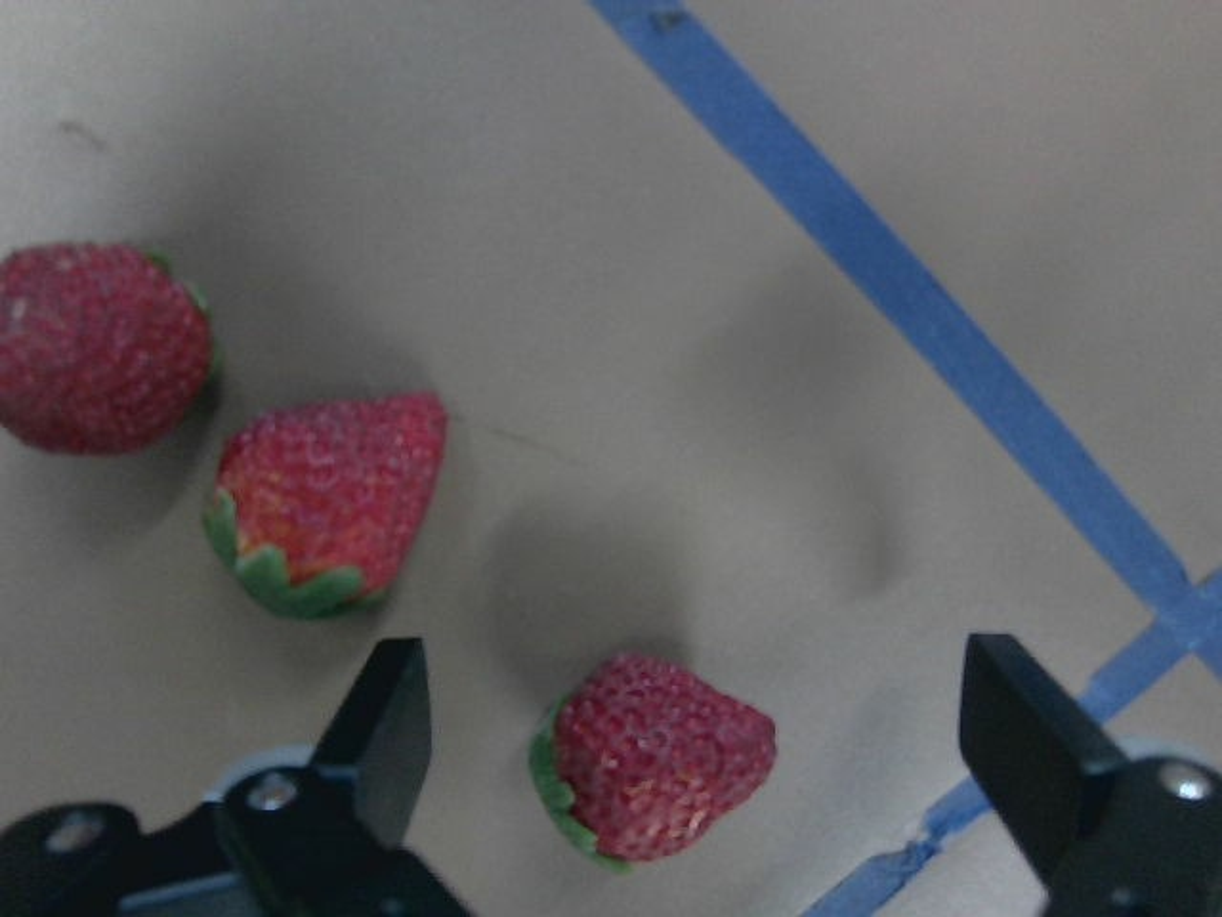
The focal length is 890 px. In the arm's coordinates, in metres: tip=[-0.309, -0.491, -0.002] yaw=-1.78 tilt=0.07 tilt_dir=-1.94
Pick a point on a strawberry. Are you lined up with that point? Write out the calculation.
Strawberry: pixel (325, 486)
Where the gripper would land: (691, 671)
Offset right in the picture ≈ -0.053 m
Offset up in the picture ≈ 0.043 m
Picture right, in the arm's axes = (cos(yaw), sin(yaw)) = (cos(-1.78), sin(-1.78)) = (-0.208, -0.978)
Picture up, in the arm's axes = (-sin(yaw), cos(yaw)) = (0.978, -0.208)
Move = offset right · picture right + offset up · picture up = -0.053 · (-0.208, -0.978) + 0.043 · (0.978, -0.208) = (0.053, 0.043) m
Goal = tip + move = (-0.309, -0.491) + (0.053, 0.043) = (-0.256, -0.448) m
Length of the move = √(0.053² + 0.043²) = 0.068 m
Lined up (within 0.02 m)? 0.068 ≥ 0.02, so no
